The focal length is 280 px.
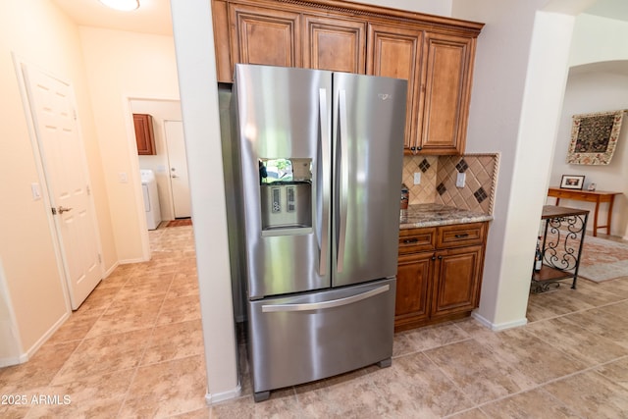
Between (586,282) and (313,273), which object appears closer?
(313,273)

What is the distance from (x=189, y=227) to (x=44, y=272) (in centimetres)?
318

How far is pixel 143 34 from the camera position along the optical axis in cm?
317

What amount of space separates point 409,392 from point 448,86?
216cm

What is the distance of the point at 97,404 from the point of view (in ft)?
5.14

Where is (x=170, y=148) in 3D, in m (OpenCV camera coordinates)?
(-2.93, -1.24, 5.60)

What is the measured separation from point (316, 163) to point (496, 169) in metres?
1.52

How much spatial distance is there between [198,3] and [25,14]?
210cm

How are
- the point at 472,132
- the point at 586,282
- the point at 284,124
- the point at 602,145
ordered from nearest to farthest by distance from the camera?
the point at 284,124
the point at 472,132
the point at 586,282
the point at 602,145

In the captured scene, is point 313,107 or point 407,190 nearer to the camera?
point 313,107

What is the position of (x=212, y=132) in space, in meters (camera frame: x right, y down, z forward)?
(-0.49, -0.37, 1.31)

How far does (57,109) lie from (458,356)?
3.89 meters

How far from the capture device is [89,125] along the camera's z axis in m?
3.08

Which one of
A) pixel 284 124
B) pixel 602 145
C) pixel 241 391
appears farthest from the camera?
pixel 602 145

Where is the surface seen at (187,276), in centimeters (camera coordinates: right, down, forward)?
(-148, 78, 322)

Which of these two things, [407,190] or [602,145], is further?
[602,145]

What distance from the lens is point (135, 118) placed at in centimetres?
509

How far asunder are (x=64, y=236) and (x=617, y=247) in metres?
6.89

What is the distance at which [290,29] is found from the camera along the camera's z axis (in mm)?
1702

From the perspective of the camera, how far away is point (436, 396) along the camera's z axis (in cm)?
160

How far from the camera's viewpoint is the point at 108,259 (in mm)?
3303

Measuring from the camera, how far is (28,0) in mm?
2195

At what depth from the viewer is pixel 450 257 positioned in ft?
6.93
